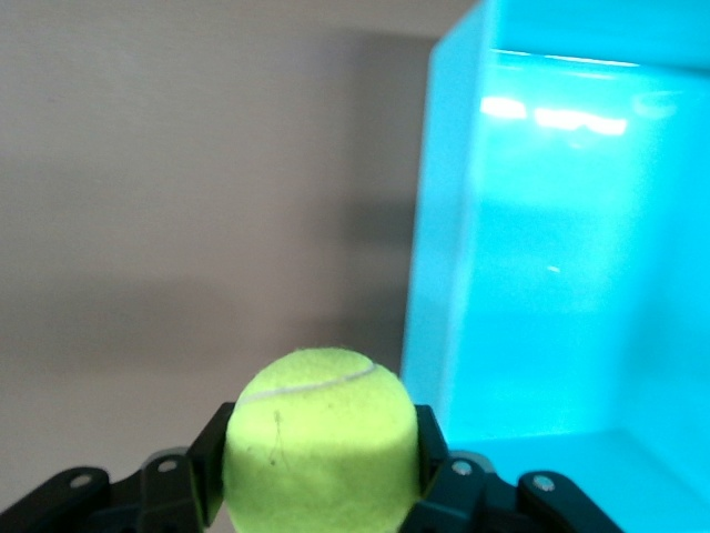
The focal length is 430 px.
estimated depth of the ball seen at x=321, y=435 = 12.2 centimetres.
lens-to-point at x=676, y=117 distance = 29.5 centimetres.
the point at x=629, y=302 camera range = 33.3 centimetres.
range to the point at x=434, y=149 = 25.6 centimetres.
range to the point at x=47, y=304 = 25.8 centimetres.
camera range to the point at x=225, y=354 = 28.7 centimetres.
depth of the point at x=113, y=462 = 29.5 centimetres.
